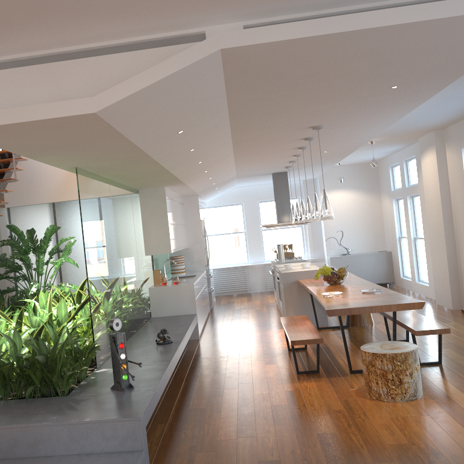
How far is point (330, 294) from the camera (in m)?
5.94
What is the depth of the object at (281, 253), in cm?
980.4
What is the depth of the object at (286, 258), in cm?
1068.7
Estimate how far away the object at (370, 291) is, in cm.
585.6
